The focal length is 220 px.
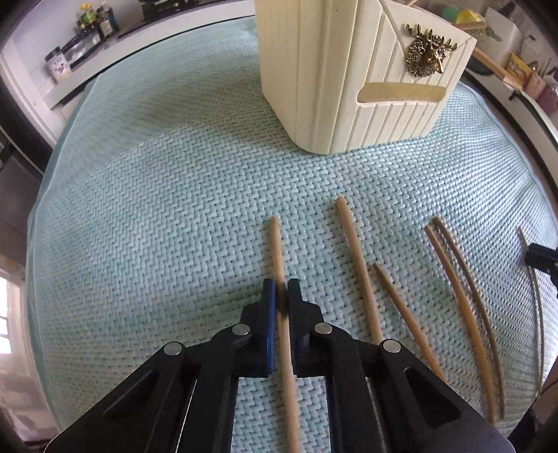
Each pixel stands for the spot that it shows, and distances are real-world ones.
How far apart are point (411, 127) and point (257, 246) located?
16.6 cm

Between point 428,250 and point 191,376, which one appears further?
point 428,250

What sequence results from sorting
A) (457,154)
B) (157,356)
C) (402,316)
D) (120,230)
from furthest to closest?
(457,154), (120,230), (402,316), (157,356)

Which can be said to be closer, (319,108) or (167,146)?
(319,108)

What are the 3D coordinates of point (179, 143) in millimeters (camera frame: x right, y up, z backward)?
(-91, 75, -177)

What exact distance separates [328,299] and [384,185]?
0.094 m

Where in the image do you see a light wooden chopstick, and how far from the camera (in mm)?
[276,243], 137 mm

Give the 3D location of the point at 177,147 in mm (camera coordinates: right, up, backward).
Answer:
(-91, 71, -175)

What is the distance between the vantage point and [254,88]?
0.209 m

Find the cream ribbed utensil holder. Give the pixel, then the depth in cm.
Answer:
(338,71), 9.7 cm

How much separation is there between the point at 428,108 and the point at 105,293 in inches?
11.89

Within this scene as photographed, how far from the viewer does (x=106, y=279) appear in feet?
0.423

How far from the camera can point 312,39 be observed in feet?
0.280

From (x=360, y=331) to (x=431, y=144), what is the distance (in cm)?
19.0

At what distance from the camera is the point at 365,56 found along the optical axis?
0.087m

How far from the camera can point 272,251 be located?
136 millimetres

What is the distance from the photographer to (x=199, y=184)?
0.521 ft

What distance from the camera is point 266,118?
0.611 feet

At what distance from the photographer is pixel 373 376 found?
2.53 inches
